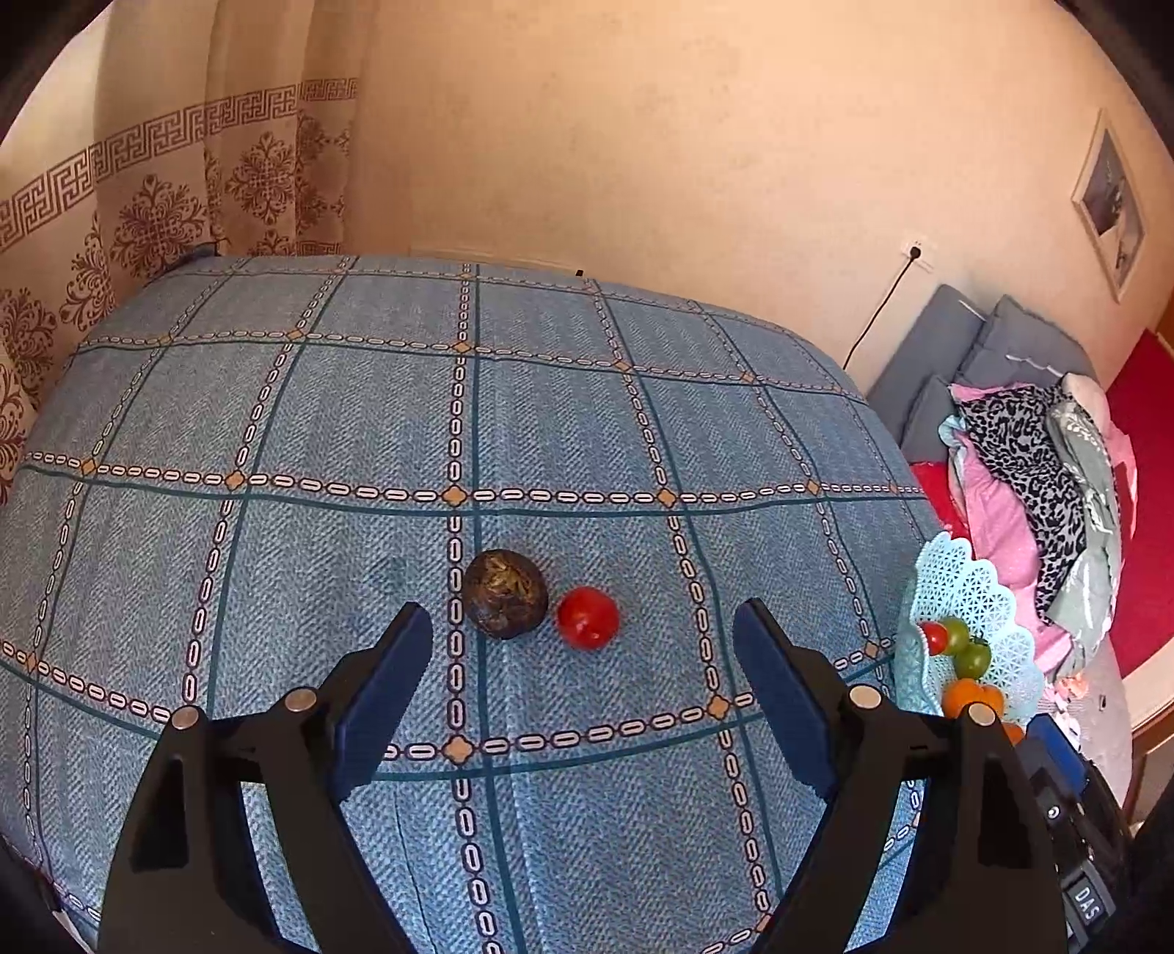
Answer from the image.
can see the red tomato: yes
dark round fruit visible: yes
